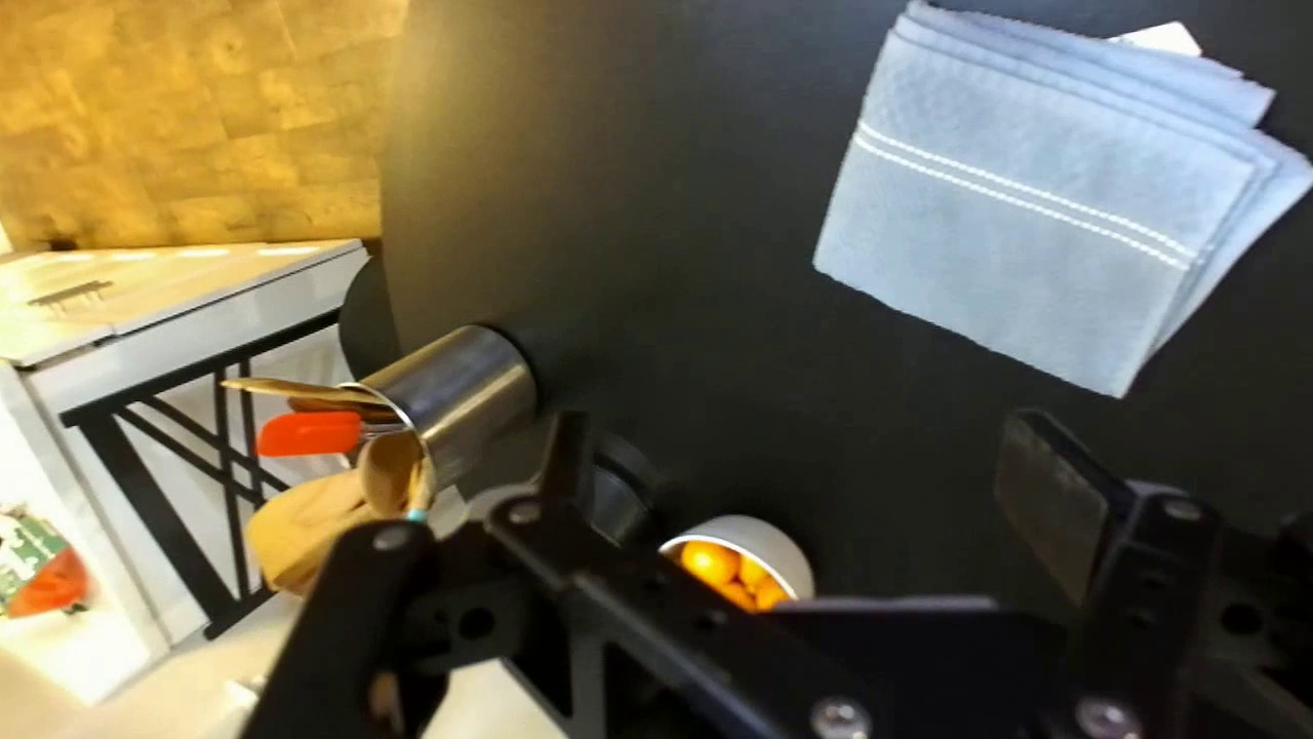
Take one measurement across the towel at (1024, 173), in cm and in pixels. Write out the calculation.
True size ≈ 22.1 cm
Edge pixels: (863, 108), (1235, 259)
Apparent size = √((1235 − 863)² + (259 − 108)²) = 401 px
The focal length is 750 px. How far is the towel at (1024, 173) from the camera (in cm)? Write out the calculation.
Depth = focal length × true size ÷ apparent size = 750 × 22.1 ÷ 401 = 41.3 cm
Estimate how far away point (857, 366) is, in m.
0.587
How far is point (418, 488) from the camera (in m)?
0.683
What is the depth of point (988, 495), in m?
0.574
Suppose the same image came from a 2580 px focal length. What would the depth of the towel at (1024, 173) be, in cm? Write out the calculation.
Depth = focal length × true size ÷ apparent size = 2580 × 22.1 ÷ 401 = 142.2 cm
